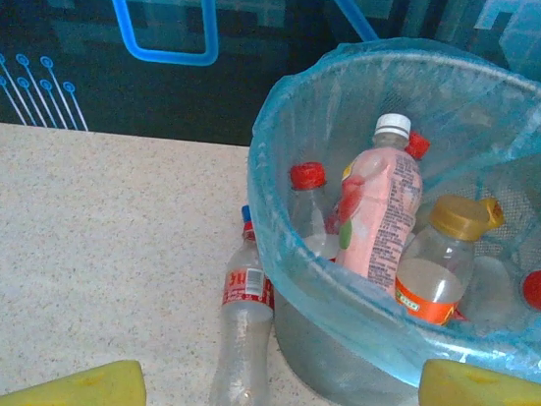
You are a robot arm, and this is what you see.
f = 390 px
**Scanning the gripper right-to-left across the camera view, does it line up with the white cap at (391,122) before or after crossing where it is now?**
Before

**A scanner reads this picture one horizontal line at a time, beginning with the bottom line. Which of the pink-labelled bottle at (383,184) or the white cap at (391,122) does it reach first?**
The pink-labelled bottle

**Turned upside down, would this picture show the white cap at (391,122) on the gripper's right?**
No

